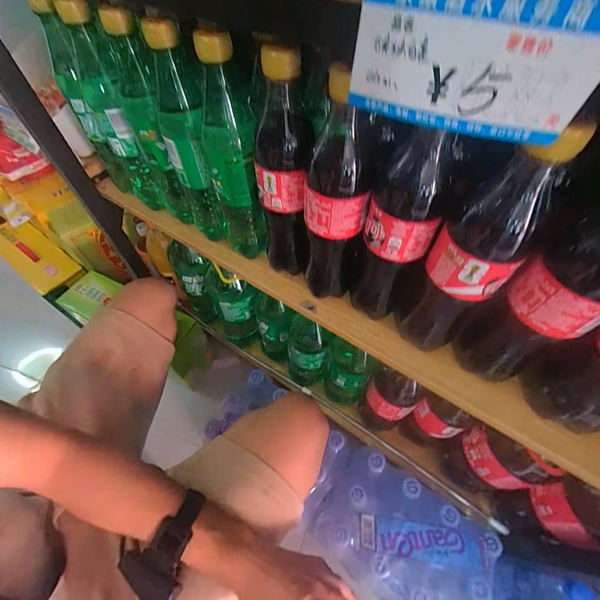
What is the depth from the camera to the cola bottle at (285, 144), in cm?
32.0
